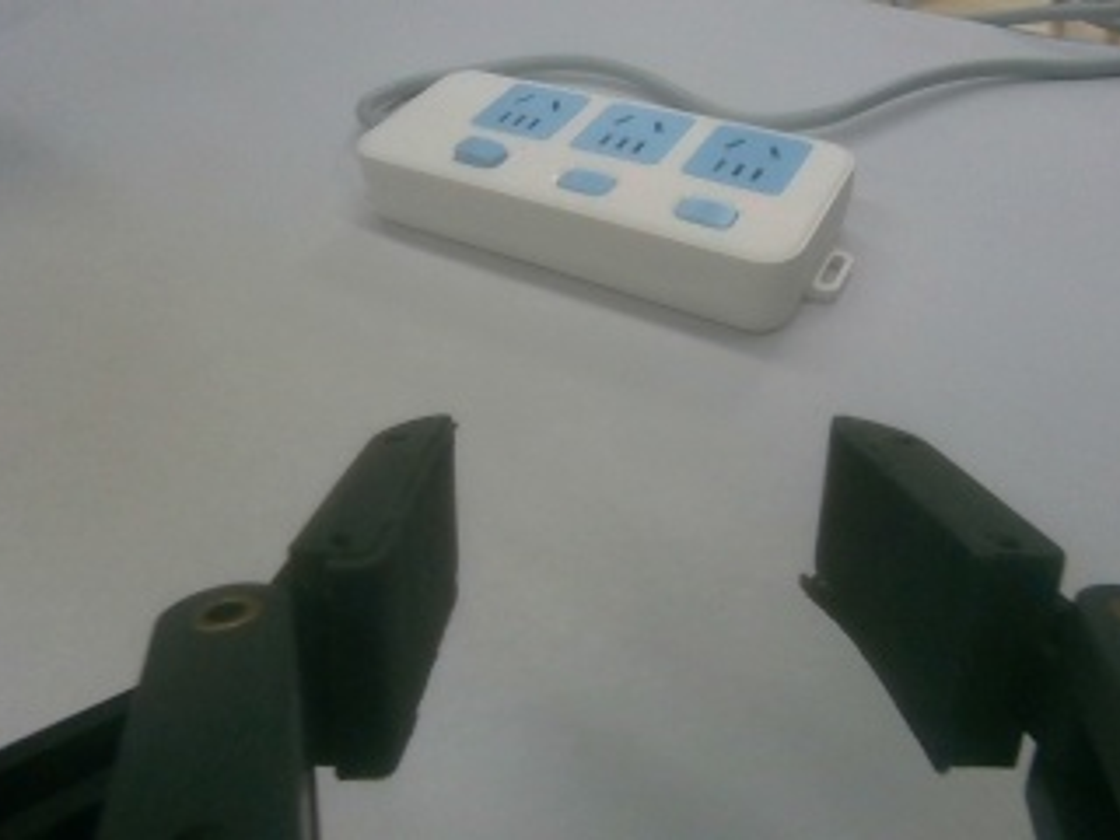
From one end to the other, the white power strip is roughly 17 cm.
